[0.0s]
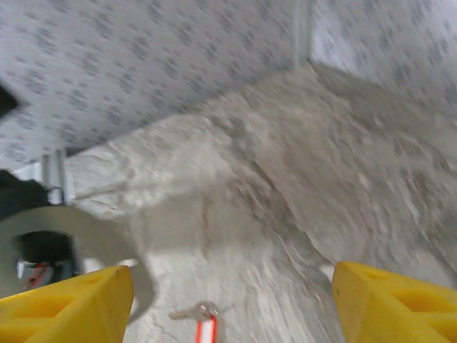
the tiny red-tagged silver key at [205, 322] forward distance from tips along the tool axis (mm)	153
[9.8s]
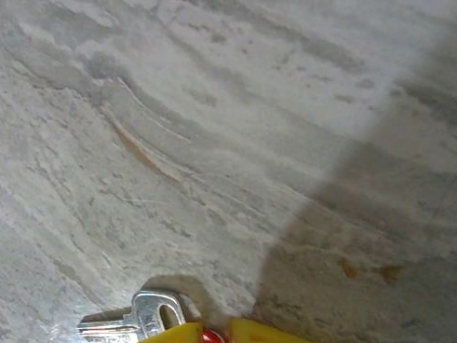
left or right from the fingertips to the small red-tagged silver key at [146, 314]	left
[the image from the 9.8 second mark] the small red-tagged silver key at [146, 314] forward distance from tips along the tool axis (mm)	15
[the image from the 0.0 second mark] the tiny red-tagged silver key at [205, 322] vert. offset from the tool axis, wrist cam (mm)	down: 232
